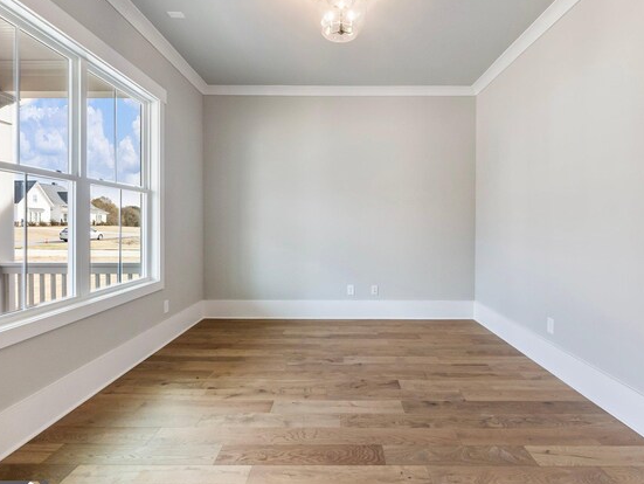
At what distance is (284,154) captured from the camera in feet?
13.0

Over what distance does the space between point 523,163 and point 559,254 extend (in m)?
0.93

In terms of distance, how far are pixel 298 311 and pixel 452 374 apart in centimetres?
201

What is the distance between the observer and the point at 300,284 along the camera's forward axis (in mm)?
4053

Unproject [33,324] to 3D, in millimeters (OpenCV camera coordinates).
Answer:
(-1525, 432, 1832)

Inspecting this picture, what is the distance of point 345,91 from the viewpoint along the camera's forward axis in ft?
12.6

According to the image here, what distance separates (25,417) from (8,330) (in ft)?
1.63

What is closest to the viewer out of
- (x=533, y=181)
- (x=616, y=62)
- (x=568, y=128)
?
(x=616, y=62)

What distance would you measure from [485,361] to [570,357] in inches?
25.0

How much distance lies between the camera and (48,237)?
210 centimetres

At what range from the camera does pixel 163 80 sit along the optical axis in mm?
3058

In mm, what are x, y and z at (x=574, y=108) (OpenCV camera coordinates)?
(1813, -960, 2180)

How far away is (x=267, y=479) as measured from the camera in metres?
1.54

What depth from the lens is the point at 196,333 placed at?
3547 millimetres

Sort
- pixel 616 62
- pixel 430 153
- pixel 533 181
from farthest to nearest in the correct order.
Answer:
pixel 430 153 → pixel 533 181 → pixel 616 62

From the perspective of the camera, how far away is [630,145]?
175 cm

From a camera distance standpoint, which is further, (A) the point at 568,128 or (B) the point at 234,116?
(B) the point at 234,116

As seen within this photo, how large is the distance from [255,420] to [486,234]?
9.95ft

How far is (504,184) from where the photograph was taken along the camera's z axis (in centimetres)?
319

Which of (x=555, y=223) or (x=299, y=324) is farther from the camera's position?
(x=299, y=324)

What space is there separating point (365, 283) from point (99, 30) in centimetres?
335

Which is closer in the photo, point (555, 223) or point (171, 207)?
point (555, 223)

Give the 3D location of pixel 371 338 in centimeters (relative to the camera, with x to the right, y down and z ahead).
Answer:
(51, 98, 334)
